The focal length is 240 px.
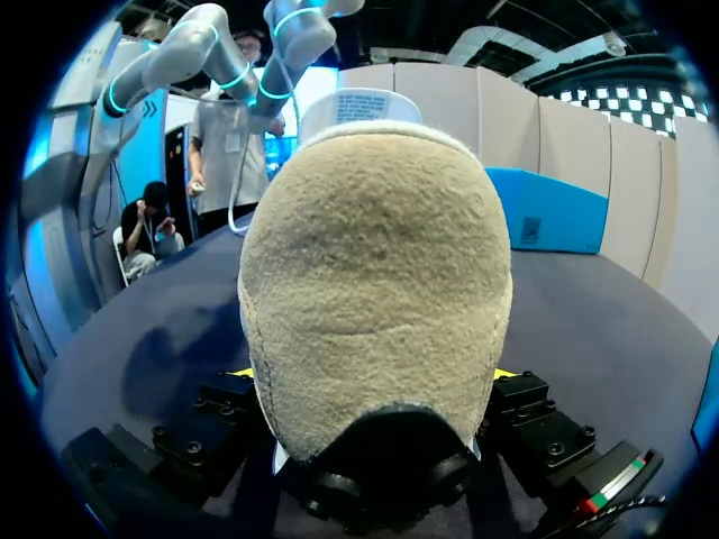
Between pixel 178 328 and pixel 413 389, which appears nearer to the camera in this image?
pixel 413 389

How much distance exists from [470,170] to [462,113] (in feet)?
6.452

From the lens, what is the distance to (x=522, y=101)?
4.468ft

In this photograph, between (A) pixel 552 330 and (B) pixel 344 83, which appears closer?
(A) pixel 552 330

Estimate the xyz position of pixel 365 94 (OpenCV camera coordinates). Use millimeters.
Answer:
(-6, -112, 115)

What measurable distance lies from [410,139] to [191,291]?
28.9cm

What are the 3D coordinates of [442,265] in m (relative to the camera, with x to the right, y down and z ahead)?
(0.015, -0.002, 0.052)

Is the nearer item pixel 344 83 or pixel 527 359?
pixel 527 359

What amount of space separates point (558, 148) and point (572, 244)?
6.729ft

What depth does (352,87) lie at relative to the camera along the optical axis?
153.6cm

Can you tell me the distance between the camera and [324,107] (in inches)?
4.50

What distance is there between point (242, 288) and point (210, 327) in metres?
0.154

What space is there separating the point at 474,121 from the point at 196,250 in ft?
6.340

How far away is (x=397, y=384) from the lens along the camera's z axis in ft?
0.166

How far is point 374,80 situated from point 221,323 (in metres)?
2.120

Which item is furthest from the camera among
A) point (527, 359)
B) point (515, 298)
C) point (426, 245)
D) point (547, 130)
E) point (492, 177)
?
point (547, 130)

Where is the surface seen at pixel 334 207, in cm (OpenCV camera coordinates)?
(-0.9, -1.5, 4.8)

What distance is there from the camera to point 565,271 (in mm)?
283

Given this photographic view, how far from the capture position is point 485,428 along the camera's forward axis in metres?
0.070

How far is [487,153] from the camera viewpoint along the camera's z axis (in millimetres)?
1535

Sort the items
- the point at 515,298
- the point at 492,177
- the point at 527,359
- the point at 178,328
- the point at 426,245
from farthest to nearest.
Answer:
the point at 492,177 → the point at 515,298 → the point at 178,328 → the point at 527,359 → the point at 426,245

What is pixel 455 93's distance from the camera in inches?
54.02

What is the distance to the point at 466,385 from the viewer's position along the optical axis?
0.055 meters
